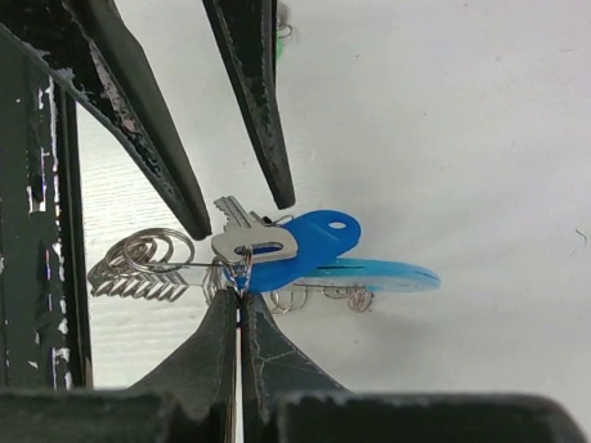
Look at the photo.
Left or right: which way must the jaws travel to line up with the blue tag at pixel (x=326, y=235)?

right

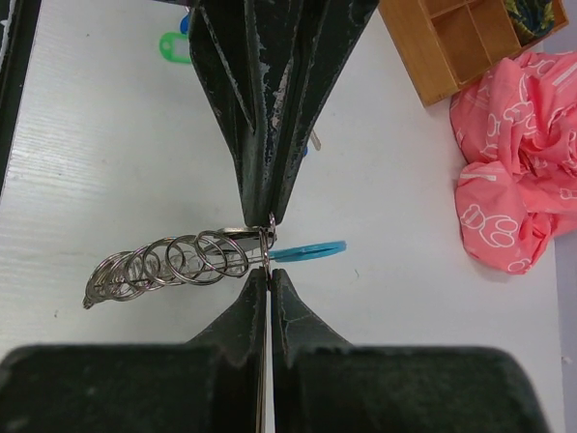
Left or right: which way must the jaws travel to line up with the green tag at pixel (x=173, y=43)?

left

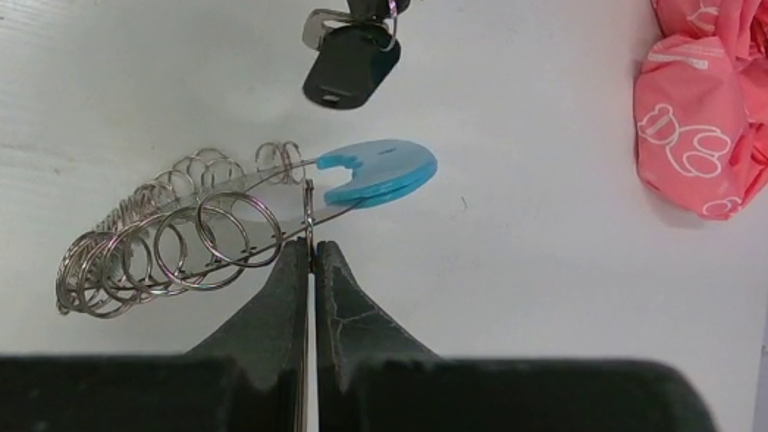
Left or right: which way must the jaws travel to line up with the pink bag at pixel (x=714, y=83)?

right

